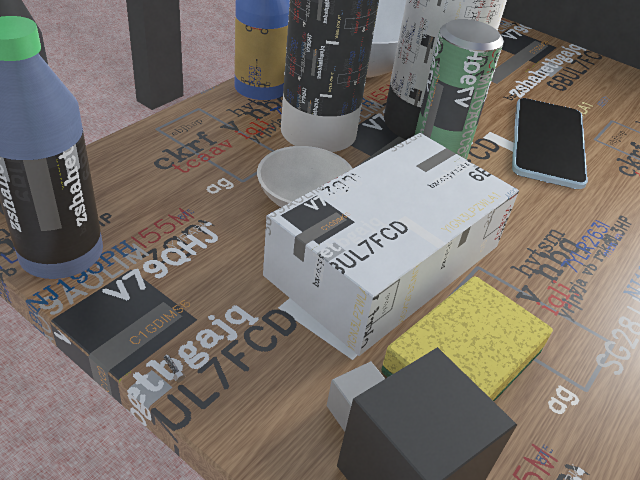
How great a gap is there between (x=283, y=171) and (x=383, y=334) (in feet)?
0.62

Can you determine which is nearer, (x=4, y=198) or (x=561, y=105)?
(x=4, y=198)

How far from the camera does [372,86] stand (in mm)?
715

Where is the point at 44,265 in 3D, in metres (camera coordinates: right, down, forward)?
(-0.194, 0.018, 0.451)

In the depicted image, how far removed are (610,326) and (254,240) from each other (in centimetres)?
28.1

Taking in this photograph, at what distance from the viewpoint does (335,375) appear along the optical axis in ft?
1.39

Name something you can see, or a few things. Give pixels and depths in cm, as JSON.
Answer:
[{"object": "phone", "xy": [549, 144], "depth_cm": 64.8}, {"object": "bowl", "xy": [298, 172], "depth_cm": 57.2}]

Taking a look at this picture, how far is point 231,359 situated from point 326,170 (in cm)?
21.3

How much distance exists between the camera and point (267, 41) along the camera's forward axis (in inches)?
24.64

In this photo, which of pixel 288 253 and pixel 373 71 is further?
pixel 373 71

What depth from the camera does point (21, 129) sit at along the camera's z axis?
377 millimetres

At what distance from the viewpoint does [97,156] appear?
0.57 m

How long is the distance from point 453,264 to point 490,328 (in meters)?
0.06

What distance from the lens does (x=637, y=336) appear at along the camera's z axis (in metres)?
0.48

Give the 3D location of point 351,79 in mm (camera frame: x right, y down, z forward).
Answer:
(28, -142, 565)

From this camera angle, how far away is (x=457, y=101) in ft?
1.78

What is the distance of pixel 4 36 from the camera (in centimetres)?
35.5

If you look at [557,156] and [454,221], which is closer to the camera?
[454,221]
